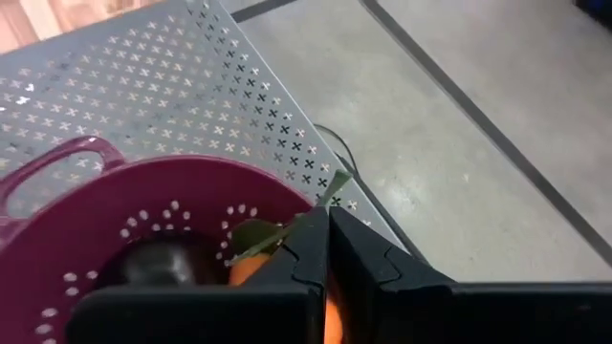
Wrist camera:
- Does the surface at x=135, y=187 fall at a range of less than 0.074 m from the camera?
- No.
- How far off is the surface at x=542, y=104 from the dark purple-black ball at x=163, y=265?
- About 1.9 m.
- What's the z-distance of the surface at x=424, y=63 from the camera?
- About 1.6 m.
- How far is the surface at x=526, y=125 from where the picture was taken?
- About 1.5 m.
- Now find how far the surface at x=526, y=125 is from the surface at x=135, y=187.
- About 1.8 m.
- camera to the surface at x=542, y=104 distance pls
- About 1.6 m.
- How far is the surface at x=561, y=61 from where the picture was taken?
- About 1.7 m.
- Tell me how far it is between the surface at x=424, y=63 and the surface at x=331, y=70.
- About 0.5 m.
